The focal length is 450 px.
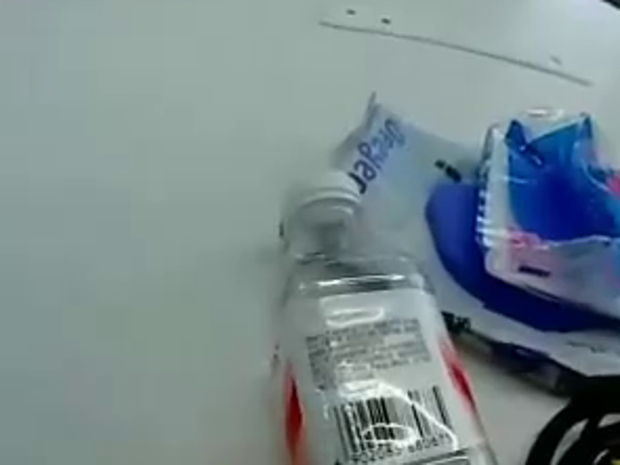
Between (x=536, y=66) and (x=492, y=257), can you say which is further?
(x=536, y=66)

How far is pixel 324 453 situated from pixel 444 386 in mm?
35

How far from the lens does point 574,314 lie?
0.554ft

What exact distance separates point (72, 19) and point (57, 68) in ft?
0.356

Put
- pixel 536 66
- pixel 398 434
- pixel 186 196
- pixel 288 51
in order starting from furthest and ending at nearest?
1. pixel 536 66
2. pixel 288 51
3. pixel 186 196
4. pixel 398 434

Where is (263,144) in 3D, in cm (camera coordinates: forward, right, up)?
(24.8, -2.7, 5.0)

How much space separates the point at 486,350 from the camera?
0.174 m

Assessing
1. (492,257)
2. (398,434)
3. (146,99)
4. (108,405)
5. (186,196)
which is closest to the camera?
(398,434)

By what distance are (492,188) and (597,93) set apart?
0.292 meters

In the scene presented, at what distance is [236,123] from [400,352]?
190 mm

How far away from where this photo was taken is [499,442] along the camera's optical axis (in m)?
0.146

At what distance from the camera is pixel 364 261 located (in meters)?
0.136

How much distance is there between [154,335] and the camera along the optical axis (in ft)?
0.548

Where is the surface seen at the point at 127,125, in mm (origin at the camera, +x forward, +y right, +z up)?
(252, -114, 67)

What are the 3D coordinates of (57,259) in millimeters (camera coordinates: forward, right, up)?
(186, -121, -9)

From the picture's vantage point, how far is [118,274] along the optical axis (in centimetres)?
18.4

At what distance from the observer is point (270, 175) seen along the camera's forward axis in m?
0.232

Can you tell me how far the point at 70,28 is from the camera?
1.139 ft

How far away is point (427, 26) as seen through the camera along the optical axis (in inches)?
15.95

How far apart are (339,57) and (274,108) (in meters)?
0.091

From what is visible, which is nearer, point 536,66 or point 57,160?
point 57,160

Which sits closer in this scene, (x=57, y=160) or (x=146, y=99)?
(x=57, y=160)

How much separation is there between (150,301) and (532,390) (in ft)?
0.542
